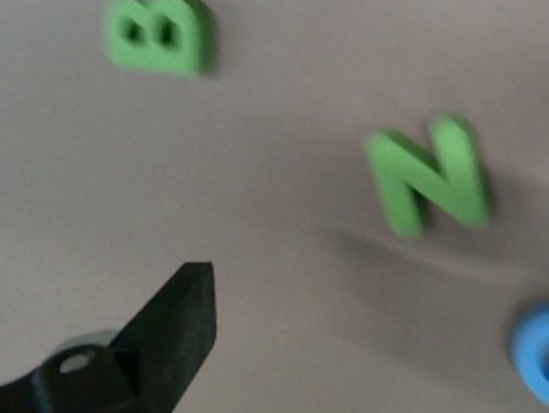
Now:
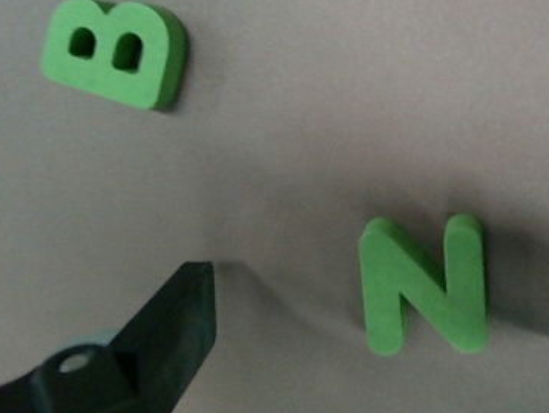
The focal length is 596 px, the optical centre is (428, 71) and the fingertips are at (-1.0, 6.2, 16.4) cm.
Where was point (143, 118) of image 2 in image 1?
[187, 85]
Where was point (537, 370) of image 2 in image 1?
[542, 238]
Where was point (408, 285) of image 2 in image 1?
[414, 177]
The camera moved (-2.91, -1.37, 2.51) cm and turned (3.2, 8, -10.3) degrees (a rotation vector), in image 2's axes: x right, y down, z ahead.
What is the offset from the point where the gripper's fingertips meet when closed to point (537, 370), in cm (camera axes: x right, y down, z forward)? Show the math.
In image 1: (542, 238)
Lens distortion: small
Corrected for the turn = (542, 238) rotated by (-3.2, -8, 10.3) degrees = (425, 282)
Parallax in x = 425 - 537 = -112 px
Pixels from centre = 425 - 428 = -3 px
Depth = (focal length * move right - pixels from centre * move ahead) / parallax = (596 * (-2.91) - (-3) * 2.51) / (-112) = (-1734.36 - (-7.53)) / (-112) = -1726.83 / (-112) = 15.4 cm
Right of the camera = (x - centre x) * depth / focal length = (537 - 428) * 15.4 / 596 = 2.8 cm
Down from the camera = (y - centre y) * depth / focal length = (370 - 71) * 15.4 / 596 = 7.7 cm
From the fingertips = (right, down, depth) - fingertips = (2.8, 7.7, 15.4) - (-1.0, 6.2, 16.4) = (3.8, 1.5, -1.0) cm
Is that point where the fingertips would close? maybe
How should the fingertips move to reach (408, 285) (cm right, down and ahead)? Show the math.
In image 1: (414, 177)
Lens distortion: small
Corrected for the turn = (414, 177) rotated by (-3.2, -8, 10.3) degrees = (307, 202)
Parallax in x = 307 - 408 = -101 px
Pixels from centre = 307 - 428 = -121 px
Depth = (focal length * move right - pixels from centre * move ahead) / parallax = (596 * (-2.91) - (-121) * 2.51) / (-101) = (-1734.36 - (-303.71)) / (-101) = -1430.65 / (-101) = 14.2 cm
Right of the camera = (x - centre x) * depth / focal length = (408 - 428) * 14.2 / 596 = -0.5 cm
Down from the camera = (y - centre y) * depth / focal length = (285 - 71) * 14.2 / 596 = 5.1 cm
From the fingertips = (right, down, depth) - fingertips = (-0.5, 5.1, 14.2) - (-1.0, 6.2, 16.4) = (0.5, -1.1, -2.2) cm
Is that point where the fingertips would close? maybe
